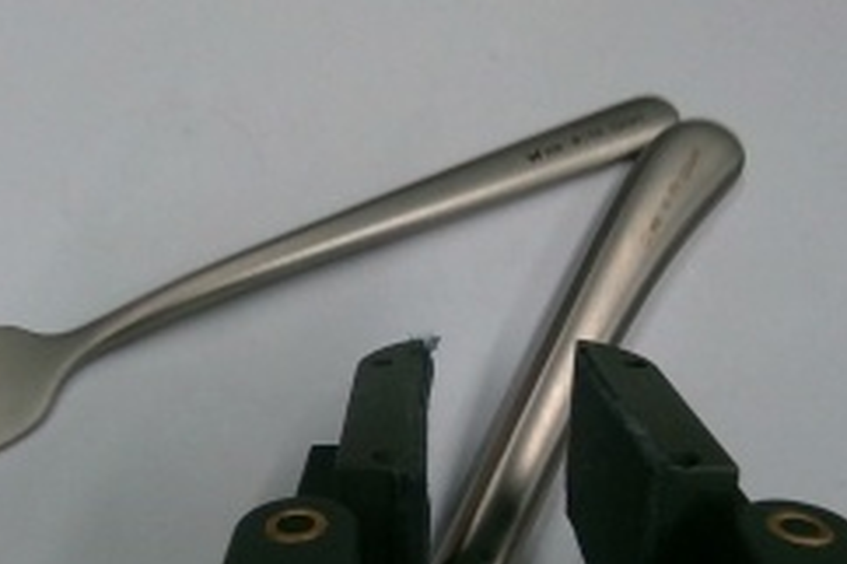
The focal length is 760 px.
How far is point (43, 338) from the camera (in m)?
0.132
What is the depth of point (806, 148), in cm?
16.6
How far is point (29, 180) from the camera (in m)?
0.149
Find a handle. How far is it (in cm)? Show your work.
Position in the image: (610, 134)
Opposite edges: (72, 335), (672, 111)
Apparent size = sqrt((672 - 72)^2 + (335 - 111)^2) = 640 px
Real size ≈ 12.8 cm
Distance = focal length * real size / apparent size = 760 * 12.8 / 640 = 15.2 cm
